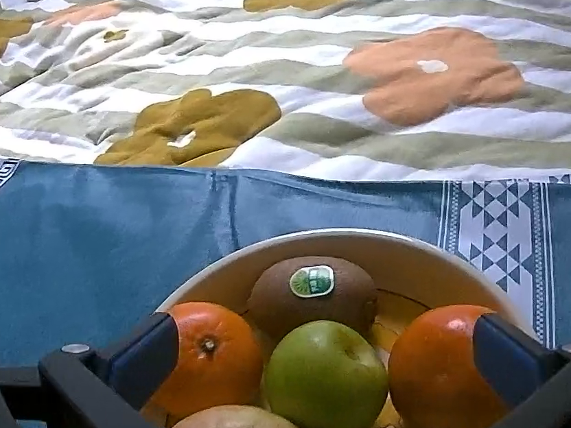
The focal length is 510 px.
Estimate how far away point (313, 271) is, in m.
0.24
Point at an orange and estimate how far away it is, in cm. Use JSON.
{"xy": [216, 353], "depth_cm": 21.2}
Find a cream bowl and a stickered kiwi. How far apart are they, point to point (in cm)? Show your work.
Cream bowl: at (421, 267), depth ~ 25.8 cm
Stickered kiwi: at (311, 294), depth ~ 23.5 cm
Difference across the image ~ 5.7 cm
Depth difference = 25.8 - 23.5 = 2.3 cm
Straight-line distance = sqrt(difference across the image**2 + depth difference**2) = sqrt(5.7**2 + 2.3**2) = 6.1 cm
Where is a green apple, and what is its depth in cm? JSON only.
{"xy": [326, 378], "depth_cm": 18.9}
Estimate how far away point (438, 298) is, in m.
0.25
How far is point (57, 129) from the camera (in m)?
0.85
